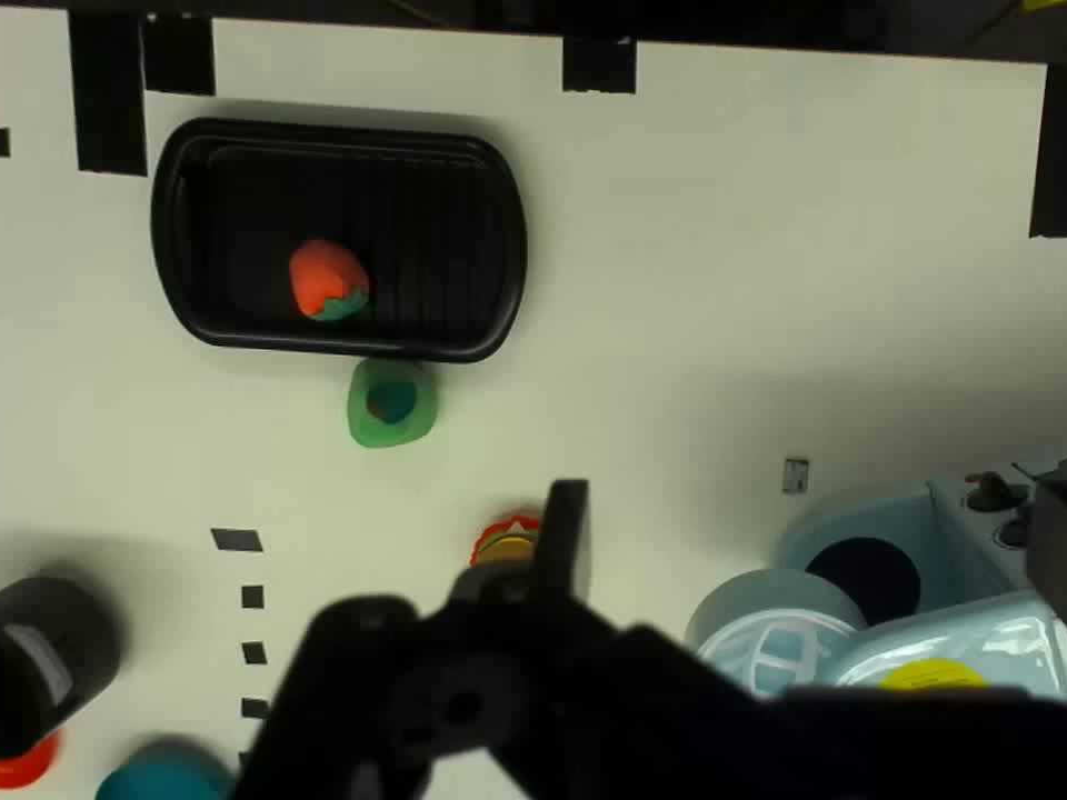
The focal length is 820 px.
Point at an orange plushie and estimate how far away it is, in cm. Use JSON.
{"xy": [326, 270], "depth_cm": 54.3}
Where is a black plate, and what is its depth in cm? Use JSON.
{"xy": [267, 185], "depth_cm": 57.1}
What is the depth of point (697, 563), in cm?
63.0
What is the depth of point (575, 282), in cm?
58.2
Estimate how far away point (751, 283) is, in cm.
57.6
